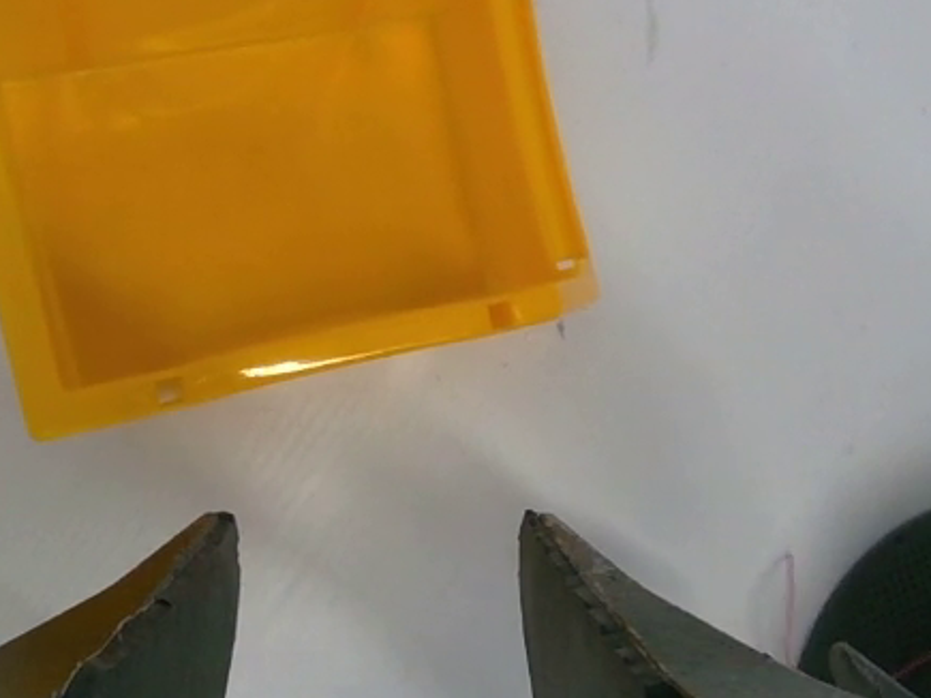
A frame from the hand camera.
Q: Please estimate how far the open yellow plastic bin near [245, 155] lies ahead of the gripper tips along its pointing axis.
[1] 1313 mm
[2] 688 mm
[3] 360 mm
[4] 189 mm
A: [4]
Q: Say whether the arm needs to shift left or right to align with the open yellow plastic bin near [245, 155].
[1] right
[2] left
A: [2]
